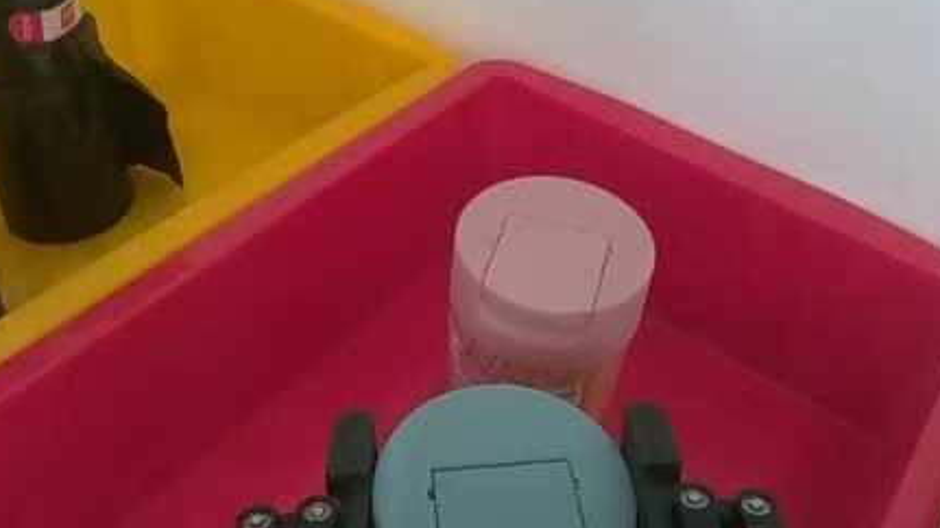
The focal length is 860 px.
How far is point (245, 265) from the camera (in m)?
0.224
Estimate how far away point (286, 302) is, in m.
0.247
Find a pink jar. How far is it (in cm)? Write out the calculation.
Position in the image: (552, 252)
Opposite edges: (454, 270), (641, 310)
Size in pixels = √((641 − 454)² + (310 − 270)²) = 191 px
Actual size ≈ 4.5 cm
Distance from the camera = focal length × actual size / size in pixels = 860 × 4.5 / 191 = 20.3 cm
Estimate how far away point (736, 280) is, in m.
0.267
